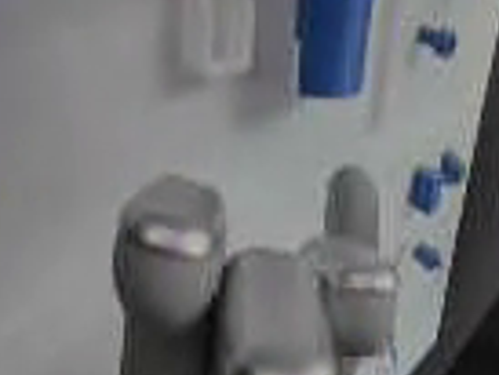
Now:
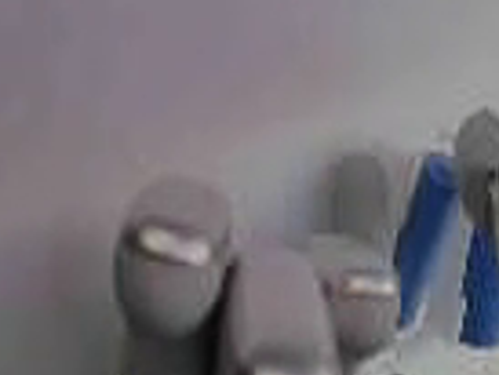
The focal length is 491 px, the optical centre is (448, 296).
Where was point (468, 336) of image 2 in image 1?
[307, 89]
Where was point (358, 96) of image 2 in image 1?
out of view
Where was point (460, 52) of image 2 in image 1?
out of view
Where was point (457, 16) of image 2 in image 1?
out of view
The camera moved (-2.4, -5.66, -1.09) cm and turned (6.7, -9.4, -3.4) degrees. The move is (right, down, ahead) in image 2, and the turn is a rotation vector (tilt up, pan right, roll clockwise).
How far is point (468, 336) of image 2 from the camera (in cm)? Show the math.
Match in image 1: (307, 89)
Lens distortion: too large to triangulate
Estimated depth ≈ 18.7 cm
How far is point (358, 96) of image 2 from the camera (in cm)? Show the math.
Match in image 1: out of view, so can't triangulate
Estimated depth ≈ 13.3 cm
